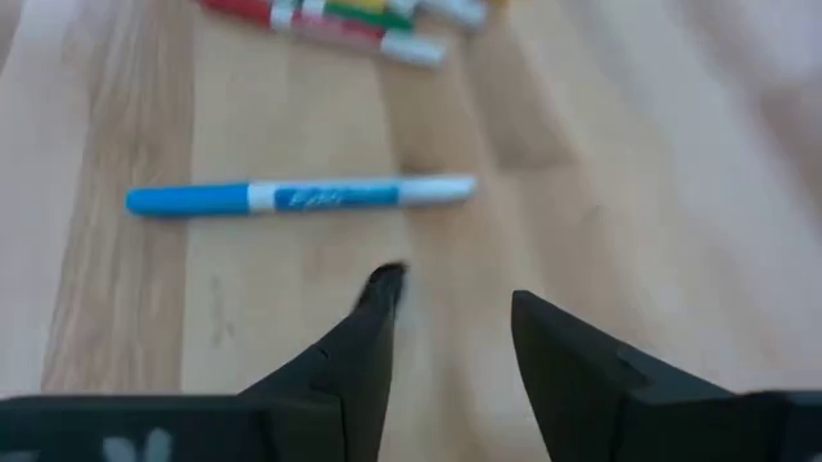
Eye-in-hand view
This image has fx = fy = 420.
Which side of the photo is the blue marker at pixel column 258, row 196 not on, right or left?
right
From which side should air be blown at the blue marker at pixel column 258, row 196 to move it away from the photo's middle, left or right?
right
